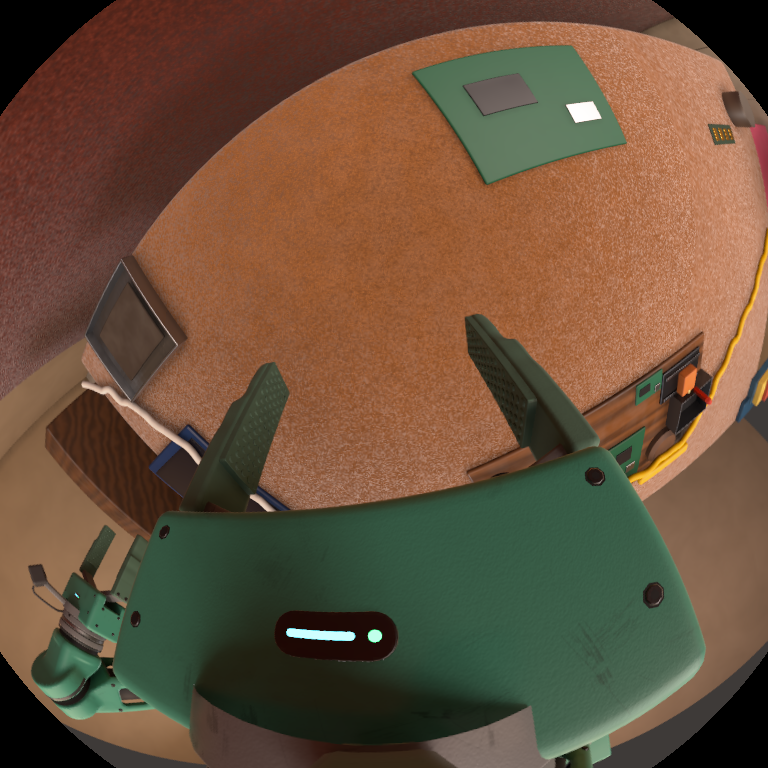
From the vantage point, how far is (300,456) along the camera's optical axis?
0.488 metres

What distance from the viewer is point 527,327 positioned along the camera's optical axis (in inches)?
14.25

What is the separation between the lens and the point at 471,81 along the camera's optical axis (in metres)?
0.187

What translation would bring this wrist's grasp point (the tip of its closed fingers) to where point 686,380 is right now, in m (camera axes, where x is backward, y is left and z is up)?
(-0.201, -0.642, -0.007)

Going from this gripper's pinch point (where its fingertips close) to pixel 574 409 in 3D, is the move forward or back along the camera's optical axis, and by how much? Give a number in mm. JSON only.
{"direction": "back", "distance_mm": 78}

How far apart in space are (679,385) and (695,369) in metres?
0.055

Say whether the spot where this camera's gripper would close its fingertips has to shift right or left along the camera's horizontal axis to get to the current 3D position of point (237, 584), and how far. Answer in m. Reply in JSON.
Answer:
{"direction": "left", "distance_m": 0.019}

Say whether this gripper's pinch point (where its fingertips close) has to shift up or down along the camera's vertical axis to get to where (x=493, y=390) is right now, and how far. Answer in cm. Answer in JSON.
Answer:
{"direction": "down", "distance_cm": 1.7}

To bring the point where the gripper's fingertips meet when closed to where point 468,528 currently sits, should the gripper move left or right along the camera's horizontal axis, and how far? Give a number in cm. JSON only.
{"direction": "right", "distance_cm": 2.0}

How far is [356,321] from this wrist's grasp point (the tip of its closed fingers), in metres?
0.228

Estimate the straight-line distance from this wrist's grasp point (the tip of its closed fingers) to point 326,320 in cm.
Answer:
23.6

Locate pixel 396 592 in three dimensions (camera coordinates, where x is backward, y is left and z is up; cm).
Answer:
(-3.3, -0.2, -3.0)

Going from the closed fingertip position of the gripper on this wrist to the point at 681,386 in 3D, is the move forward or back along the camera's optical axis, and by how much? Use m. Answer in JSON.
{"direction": "forward", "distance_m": 0.219}

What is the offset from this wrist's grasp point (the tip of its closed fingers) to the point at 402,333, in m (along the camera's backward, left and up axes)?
(-0.225, -0.031, 0.053)

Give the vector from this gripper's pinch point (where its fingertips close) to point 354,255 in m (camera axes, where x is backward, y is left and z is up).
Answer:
(-0.172, 0.029, 0.142)

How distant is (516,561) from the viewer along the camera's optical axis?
0.032 metres

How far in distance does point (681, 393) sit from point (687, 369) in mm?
55

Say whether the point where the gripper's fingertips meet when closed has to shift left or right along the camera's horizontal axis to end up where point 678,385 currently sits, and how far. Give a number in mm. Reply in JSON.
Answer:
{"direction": "right", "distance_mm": 650}

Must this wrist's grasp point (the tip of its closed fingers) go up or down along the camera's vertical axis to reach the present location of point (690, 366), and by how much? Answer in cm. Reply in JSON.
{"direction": "up", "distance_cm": 2.3}

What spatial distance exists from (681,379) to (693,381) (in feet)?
0.153
